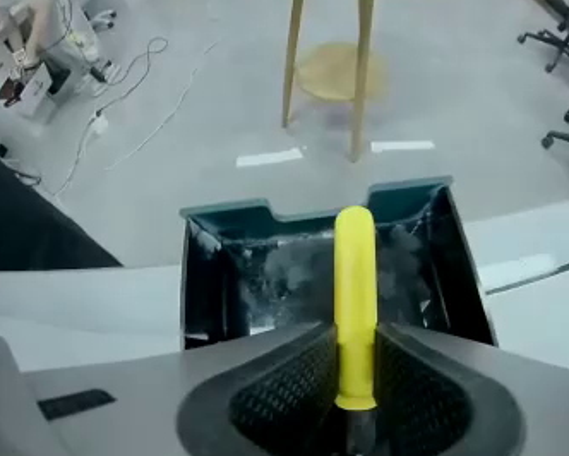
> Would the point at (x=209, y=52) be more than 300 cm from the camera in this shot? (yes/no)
no
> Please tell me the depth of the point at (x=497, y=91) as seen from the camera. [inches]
approximately 41.5 in
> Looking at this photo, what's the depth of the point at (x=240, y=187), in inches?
approximately 44.5 in
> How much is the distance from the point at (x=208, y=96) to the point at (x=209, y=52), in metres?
approximately 0.454 m
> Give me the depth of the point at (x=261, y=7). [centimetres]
approximately 165.5 cm
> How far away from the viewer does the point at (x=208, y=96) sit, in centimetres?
approximately 136.0 cm
